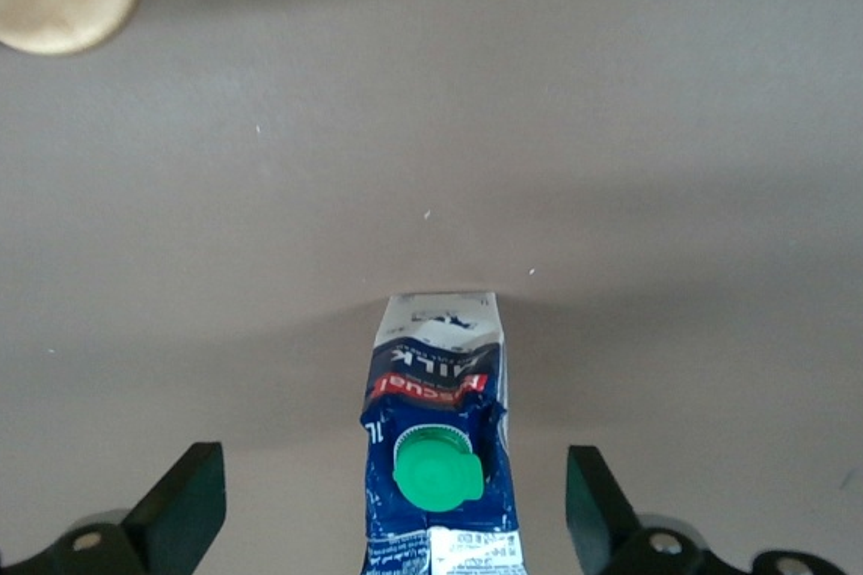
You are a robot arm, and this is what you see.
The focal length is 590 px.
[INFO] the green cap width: 3 cm
